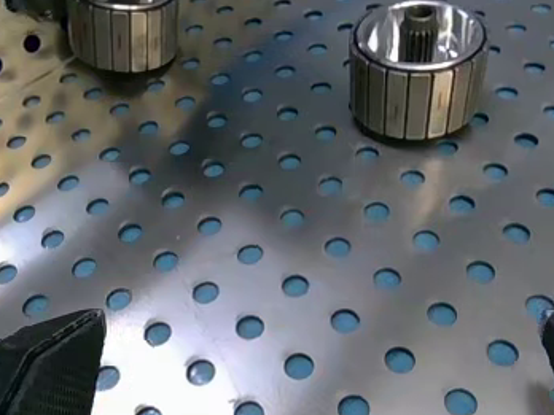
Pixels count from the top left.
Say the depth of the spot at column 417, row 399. around 12.5 cm
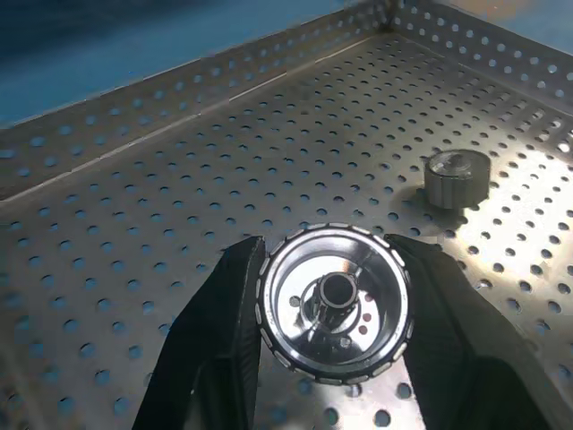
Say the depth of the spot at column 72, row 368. around 15.6 cm
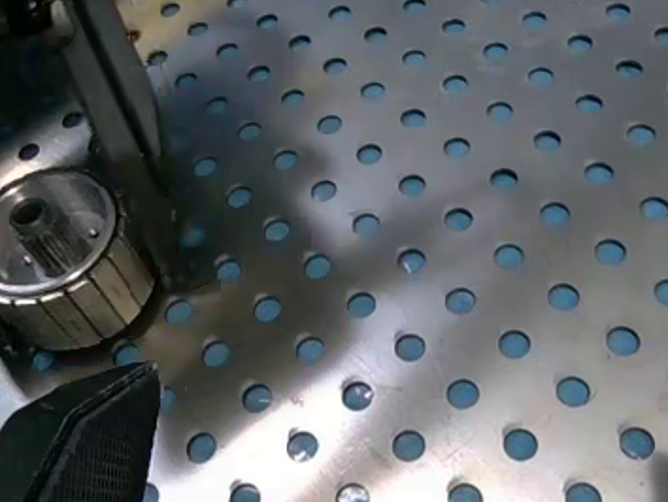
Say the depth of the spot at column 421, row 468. around 13.9 cm
